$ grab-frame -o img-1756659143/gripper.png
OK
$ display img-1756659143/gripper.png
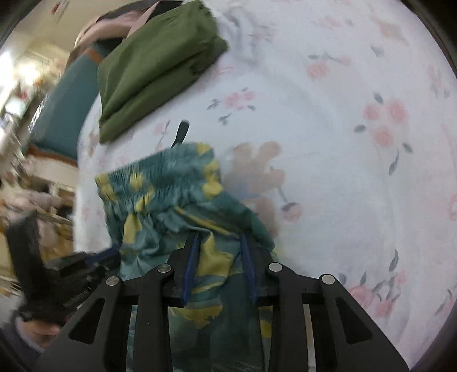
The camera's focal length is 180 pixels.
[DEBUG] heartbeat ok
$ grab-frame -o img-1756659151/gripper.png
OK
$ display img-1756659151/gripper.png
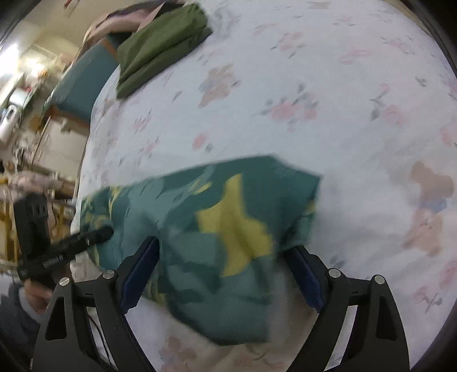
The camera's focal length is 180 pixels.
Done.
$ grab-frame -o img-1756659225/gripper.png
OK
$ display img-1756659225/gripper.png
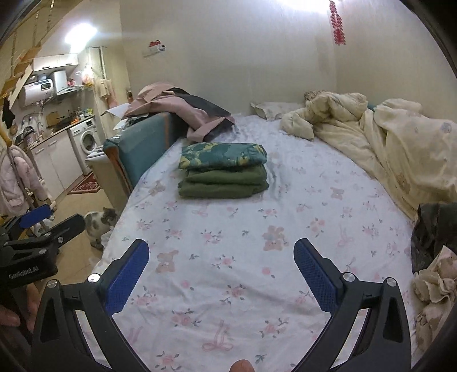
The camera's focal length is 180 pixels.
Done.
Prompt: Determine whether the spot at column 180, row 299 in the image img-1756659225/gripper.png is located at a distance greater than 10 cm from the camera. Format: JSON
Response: {"estimate": true}

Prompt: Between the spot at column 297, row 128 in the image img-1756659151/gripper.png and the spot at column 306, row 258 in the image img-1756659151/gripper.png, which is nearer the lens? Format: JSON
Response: {"estimate": "spot at column 306, row 258 in the image img-1756659151/gripper.png"}

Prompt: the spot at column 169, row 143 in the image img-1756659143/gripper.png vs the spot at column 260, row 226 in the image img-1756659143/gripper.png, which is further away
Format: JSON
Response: {"estimate": "spot at column 169, row 143 in the image img-1756659143/gripper.png"}

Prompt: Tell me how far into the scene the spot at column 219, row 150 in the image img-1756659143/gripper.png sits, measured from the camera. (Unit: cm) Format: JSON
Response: {"estimate_cm": 14.2}

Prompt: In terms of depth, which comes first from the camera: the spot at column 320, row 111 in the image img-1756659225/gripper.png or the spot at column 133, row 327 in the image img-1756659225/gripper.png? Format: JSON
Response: {"estimate": "spot at column 133, row 327 in the image img-1756659225/gripper.png"}

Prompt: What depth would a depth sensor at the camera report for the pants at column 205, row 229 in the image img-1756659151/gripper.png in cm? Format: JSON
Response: {"estimate_cm": 9.1}

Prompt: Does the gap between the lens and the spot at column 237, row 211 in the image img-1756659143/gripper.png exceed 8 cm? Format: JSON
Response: {"estimate": true}

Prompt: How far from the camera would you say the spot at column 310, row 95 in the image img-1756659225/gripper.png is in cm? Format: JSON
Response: {"estimate_cm": 118.5}

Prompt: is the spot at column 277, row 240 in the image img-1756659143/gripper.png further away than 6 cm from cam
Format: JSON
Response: {"estimate": true}

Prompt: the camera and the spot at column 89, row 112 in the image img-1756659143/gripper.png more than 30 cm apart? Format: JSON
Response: {"estimate": true}

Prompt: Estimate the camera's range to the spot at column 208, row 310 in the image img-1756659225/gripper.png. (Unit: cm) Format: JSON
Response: {"estimate_cm": 25.0}

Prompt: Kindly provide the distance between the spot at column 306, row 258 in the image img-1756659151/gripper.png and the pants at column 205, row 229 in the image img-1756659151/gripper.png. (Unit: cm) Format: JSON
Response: {"estimate_cm": 5.6}

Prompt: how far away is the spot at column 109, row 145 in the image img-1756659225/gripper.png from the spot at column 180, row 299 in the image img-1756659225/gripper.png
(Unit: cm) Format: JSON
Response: {"estimate_cm": 48.5}

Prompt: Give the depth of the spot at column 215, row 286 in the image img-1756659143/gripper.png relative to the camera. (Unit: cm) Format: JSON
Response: {"estimate_cm": 9.6}

